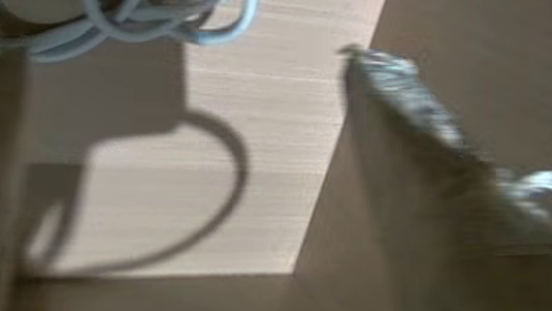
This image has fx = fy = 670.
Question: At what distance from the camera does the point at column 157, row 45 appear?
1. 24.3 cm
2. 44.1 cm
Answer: 1. 24.3 cm

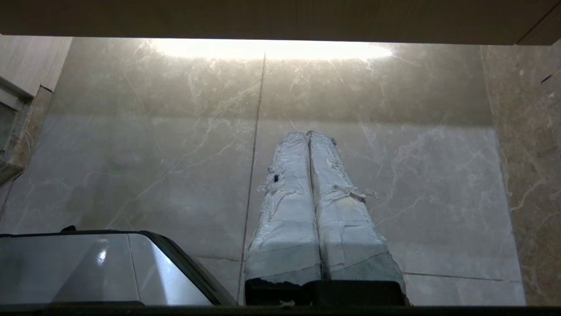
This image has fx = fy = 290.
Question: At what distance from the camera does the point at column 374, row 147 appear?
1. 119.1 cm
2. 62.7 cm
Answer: 2. 62.7 cm

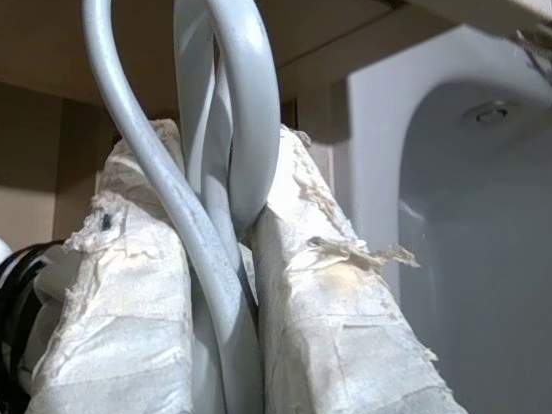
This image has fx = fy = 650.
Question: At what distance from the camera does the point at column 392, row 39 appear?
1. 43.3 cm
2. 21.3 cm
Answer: 1. 43.3 cm

